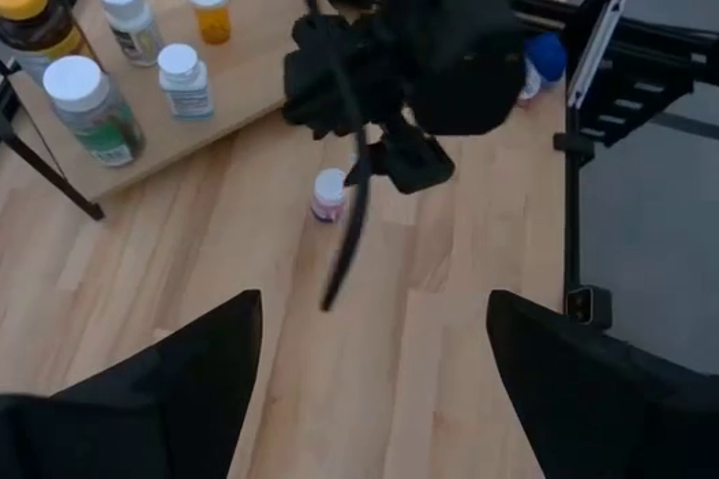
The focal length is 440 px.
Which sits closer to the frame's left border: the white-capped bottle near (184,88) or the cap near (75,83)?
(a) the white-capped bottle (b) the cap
b
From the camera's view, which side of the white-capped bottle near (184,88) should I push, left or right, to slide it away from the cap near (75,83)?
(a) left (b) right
a
